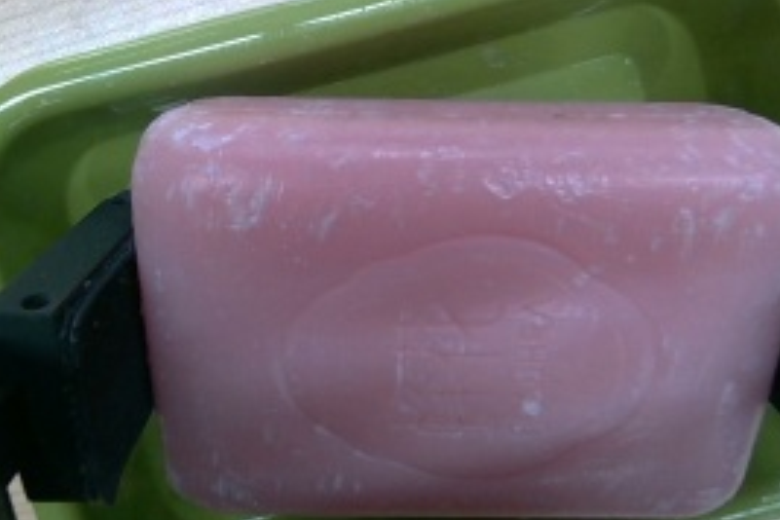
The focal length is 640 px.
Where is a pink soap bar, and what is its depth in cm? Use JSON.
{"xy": [471, 284], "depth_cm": 7.0}
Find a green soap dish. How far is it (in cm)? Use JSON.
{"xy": [664, 4], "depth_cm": 10.1}
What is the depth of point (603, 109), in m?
0.074
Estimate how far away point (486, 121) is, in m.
0.069
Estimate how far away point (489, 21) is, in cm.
9.4
